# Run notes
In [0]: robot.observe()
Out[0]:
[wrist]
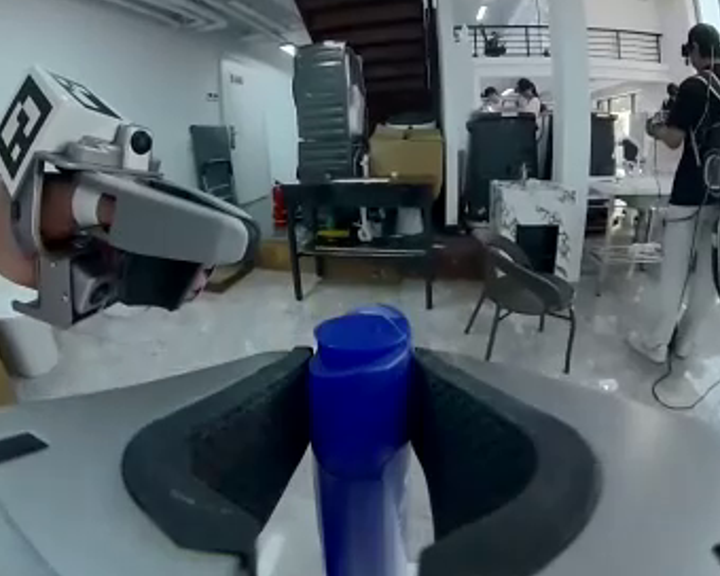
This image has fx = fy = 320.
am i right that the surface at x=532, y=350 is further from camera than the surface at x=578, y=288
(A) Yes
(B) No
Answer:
(B) No
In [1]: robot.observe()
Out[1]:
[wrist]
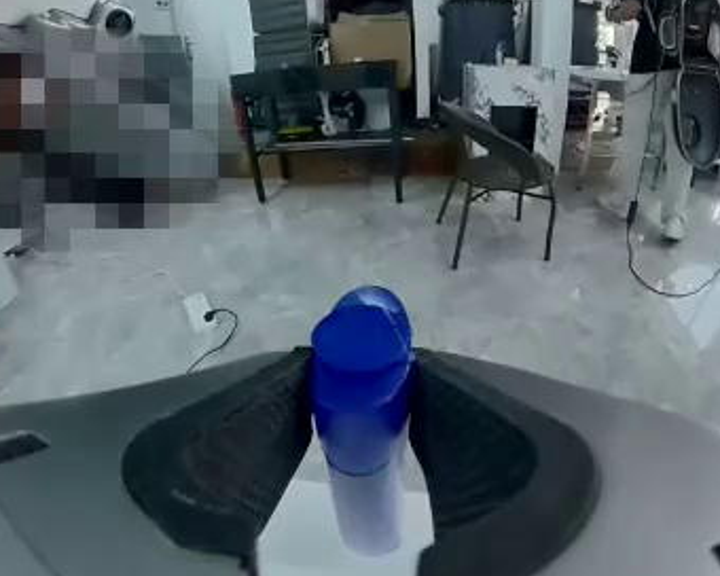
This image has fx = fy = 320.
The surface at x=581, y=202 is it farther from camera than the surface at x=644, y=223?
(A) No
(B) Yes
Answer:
(B) Yes
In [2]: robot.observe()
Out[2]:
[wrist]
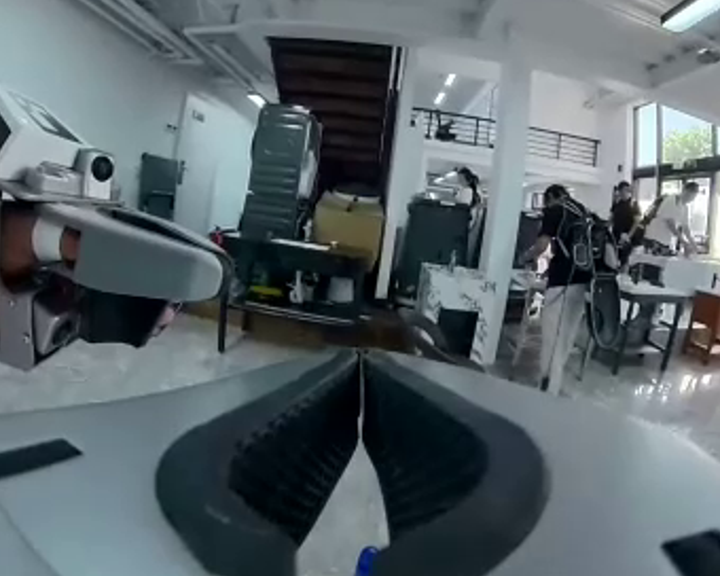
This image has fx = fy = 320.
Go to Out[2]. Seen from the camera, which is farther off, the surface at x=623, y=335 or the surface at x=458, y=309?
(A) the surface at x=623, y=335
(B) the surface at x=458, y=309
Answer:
(A) the surface at x=623, y=335
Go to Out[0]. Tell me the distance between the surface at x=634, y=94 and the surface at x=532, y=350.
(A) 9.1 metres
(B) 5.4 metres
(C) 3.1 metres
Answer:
(A) 9.1 metres
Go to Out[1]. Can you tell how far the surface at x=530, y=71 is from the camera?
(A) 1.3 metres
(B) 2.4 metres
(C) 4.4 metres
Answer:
(A) 1.3 metres
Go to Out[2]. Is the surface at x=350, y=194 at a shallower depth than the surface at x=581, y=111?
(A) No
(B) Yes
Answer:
(B) Yes
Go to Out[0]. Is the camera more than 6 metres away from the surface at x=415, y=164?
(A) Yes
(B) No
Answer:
(B) No
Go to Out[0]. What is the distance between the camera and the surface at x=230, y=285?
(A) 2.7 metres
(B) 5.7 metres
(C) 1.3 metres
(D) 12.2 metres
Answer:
(A) 2.7 metres
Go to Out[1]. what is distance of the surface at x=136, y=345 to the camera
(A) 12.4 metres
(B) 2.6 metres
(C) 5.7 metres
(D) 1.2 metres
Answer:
(D) 1.2 metres
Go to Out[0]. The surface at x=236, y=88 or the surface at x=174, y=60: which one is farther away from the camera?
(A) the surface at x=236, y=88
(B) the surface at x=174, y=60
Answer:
(A) the surface at x=236, y=88
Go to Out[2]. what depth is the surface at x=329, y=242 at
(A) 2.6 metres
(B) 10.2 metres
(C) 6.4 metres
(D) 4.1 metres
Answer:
(A) 2.6 metres
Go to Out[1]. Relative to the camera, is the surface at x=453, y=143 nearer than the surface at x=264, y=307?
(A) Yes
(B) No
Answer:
(B) No
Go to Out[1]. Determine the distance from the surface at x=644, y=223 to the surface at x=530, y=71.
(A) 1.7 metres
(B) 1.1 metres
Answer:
(B) 1.1 metres
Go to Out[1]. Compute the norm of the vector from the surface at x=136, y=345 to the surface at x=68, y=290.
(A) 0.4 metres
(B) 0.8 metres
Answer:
(B) 0.8 metres
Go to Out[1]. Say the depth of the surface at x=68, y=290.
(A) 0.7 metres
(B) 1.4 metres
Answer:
(B) 1.4 metres
